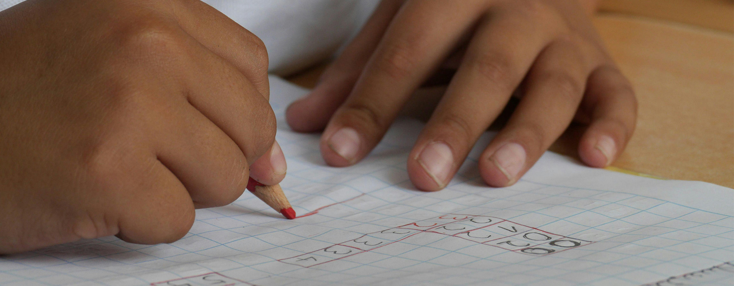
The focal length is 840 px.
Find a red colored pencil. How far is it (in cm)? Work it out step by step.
Location: (272, 197)
Edge pixels: (249, 181), (295, 215)
Apparent size = √((295 - 249)² + (215 - 181)²) = 57 px
Physical size ≈ 2.0 cm
Depth = focal length × physical size / apparent size = 840 × 2.0 / 57 = 29.5 cm
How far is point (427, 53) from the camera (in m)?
0.374
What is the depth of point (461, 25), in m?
0.378
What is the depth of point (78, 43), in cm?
25.0
